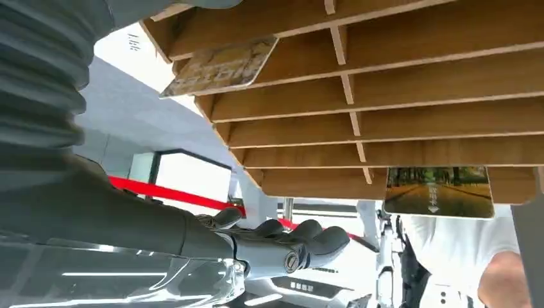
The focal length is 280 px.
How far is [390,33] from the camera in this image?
0.13 m

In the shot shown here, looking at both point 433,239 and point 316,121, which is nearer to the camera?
point 316,121

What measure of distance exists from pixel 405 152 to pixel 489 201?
0.05 meters

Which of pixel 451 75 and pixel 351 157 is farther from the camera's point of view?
pixel 351 157

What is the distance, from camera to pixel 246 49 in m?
0.14

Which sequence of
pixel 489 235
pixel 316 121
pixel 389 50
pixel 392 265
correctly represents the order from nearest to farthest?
pixel 389 50 → pixel 316 121 → pixel 489 235 → pixel 392 265

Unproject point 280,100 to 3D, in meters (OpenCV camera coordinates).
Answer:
(0.005, -0.035, 0.174)

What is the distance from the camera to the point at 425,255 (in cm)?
78.3

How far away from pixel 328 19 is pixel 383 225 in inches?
76.60

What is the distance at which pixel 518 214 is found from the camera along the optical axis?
0.22m

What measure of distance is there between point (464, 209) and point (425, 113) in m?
0.06

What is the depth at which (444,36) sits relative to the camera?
0.12 metres

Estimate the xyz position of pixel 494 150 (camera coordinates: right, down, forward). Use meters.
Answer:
(0.126, -0.003, 0.155)

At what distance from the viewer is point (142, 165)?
3.65 metres

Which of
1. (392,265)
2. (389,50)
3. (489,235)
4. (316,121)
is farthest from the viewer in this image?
(392,265)

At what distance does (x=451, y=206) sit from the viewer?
14.9 centimetres

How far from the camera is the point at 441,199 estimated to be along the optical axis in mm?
154

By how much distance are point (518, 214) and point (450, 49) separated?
0.600 feet

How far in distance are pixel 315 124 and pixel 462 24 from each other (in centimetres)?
9.3

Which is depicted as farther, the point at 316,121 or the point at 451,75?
the point at 316,121

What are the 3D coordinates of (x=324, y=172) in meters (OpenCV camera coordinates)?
(0.042, 0.014, 0.224)

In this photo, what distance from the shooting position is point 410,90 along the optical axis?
14.0 centimetres
